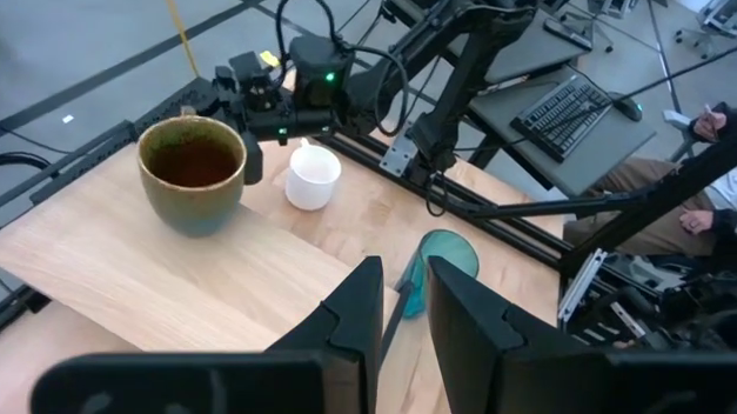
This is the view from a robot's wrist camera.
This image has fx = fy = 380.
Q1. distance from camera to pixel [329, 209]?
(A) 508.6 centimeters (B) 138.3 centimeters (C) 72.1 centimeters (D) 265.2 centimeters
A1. C

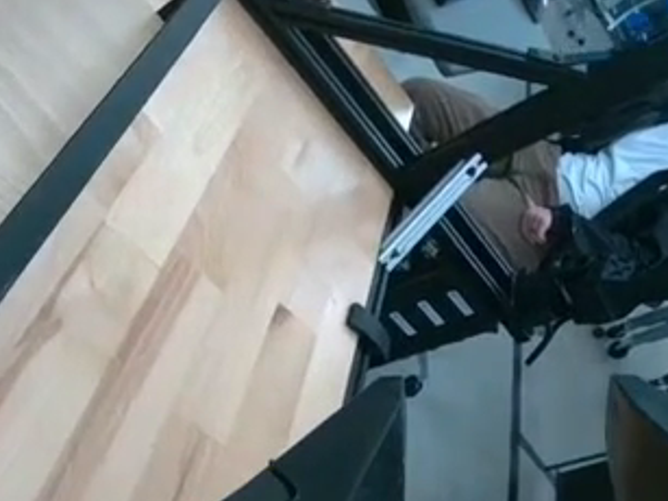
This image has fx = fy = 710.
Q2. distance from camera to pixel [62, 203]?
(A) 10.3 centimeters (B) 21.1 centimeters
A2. B

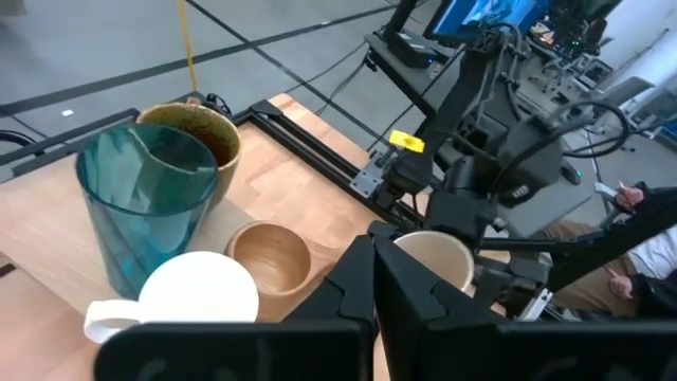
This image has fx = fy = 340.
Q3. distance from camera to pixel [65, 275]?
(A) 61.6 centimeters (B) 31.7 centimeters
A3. B

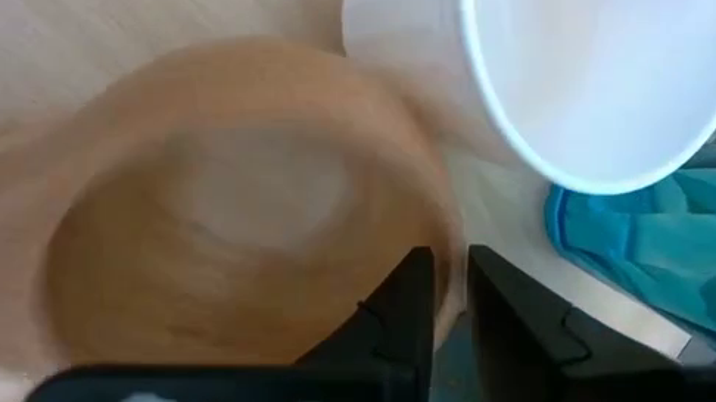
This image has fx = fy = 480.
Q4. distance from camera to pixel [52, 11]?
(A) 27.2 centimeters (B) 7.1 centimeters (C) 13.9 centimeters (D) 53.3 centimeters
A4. C

